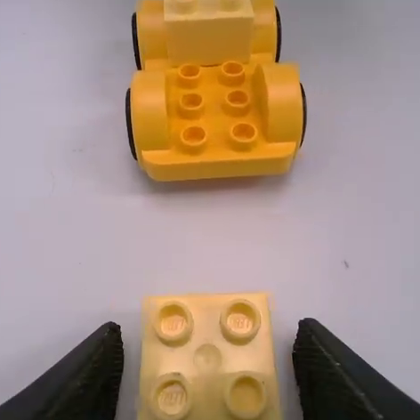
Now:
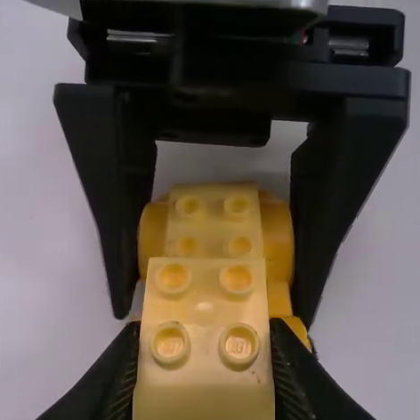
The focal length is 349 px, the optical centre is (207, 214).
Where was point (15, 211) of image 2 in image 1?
[5, 29]
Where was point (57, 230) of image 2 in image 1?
[49, 39]
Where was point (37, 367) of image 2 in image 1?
[45, 125]
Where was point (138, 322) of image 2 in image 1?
on the gripper
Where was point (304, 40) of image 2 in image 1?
out of view
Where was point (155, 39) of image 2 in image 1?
out of view
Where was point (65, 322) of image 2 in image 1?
[66, 97]
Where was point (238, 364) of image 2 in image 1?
moved
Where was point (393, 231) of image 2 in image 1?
[350, 28]
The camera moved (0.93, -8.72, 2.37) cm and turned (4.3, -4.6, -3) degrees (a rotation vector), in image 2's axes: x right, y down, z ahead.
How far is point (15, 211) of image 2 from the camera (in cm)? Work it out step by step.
In image 1: (5, 29)
Lens distortion: small
Without the rotation = (5, 29) rotated by (-4.3, 4.6, 3) degrees = (56, 59)
Parallax in y = 59 - 211 = -152 px
Pixels from centre = 59 - 214 = -155 px
Depth = (focal length * move down - pixels from centre * move ahead) / parallax = (349 * (-8.72) - (-155) * 2.37) / (-152) = (-3043.28 - (-367.35)) / (-152) = -2675.93 / (-152) = 17.6 cm
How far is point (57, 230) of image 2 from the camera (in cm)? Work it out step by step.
In image 1: (49, 39)
Lens distortion: small
Without the rotation = (49, 39) rotated by (-4.3, 4.6, 3) degrees = (94, 69)
Parallax in y = 69 - 230 = -161 px
Pixels from centre = 69 - 214 = -145 px
Depth = (focal length * move down - pixels from centre * move ahead) / parallax = (349 * (-8.72) - (-145) * 2.37) / (-161) = (-3043.28 - (-343.65)) / (-161) = -2699.63 / (-161) = 16.8 cm
